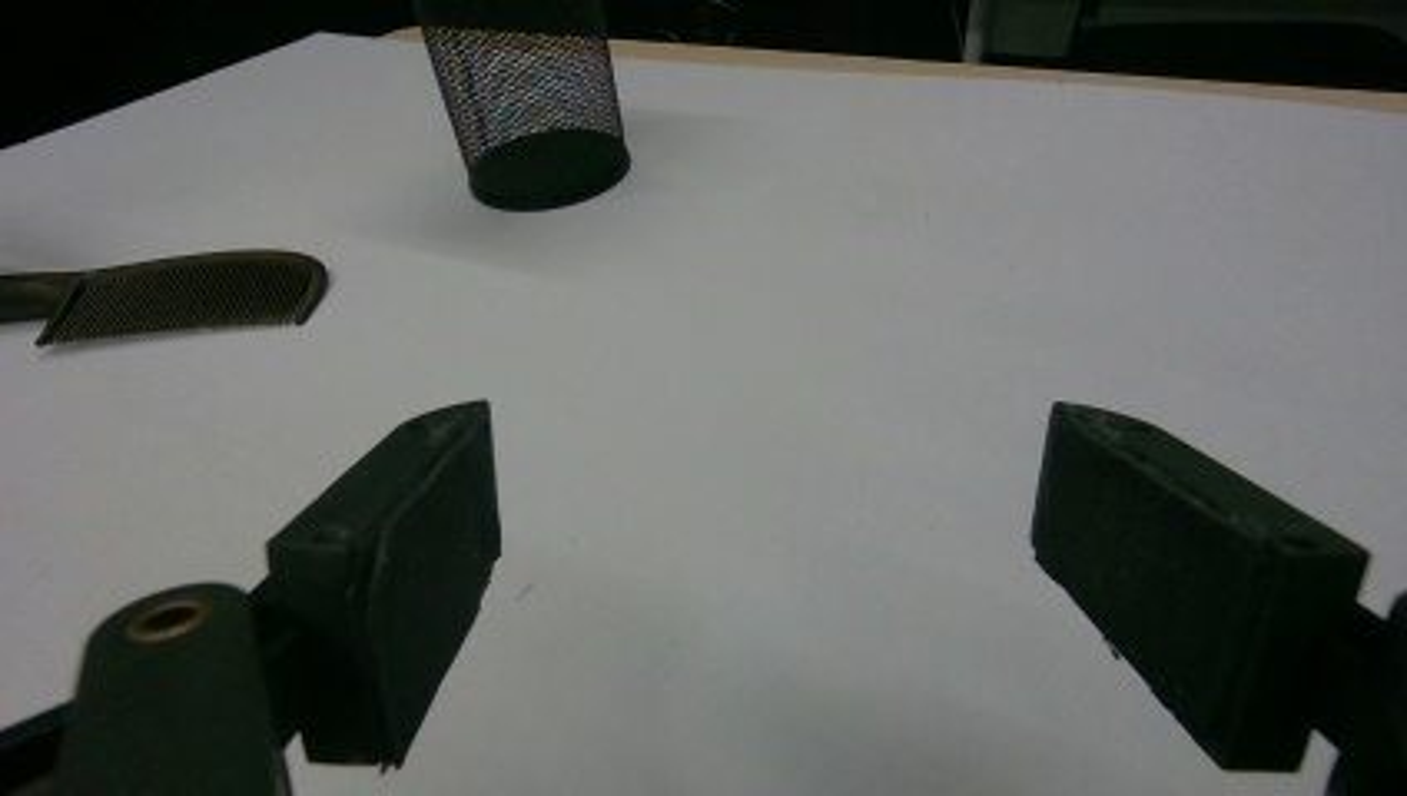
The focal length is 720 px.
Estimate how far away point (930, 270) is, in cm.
27.8
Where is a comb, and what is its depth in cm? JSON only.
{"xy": [257, 286], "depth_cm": 30.8}
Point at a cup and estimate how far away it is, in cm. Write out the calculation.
Location: (519, 54)
Endpoints: (448, 111), (611, 81)
Size in the image = sqrt((611 - 448)^2 + (111 - 81)^2) = 166 px
Physical size: about 7.5 cm
Depth = focal length * physical size / size in the image = 720 * 7.5 / 166 = 32.5 cm
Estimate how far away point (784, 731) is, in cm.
15.6
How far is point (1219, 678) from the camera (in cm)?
6.9
